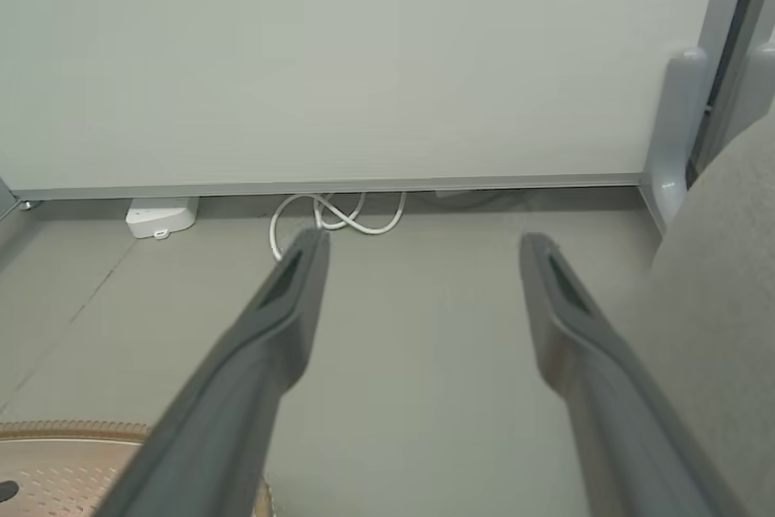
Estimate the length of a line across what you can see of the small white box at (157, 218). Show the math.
Actual size ~ 10.0 cm
Edges: (125, 219), (196, 218)
Size in pixels = sqrt((196 - 125)**2 + (219 - 218)**2) = 71 px
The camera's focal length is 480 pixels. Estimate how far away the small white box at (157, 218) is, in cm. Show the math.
Distance = focal length * actual size / size in pixels = 480 * 10.0 / 71 = 67.6 cm
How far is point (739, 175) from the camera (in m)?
0.256
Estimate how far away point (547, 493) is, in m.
0.420
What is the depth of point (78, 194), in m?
0.711
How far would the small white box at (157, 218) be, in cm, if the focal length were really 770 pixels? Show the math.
Distance = focal length * actual size / size in pixels = 770 * 10.0 / 71 = 108.5 cm
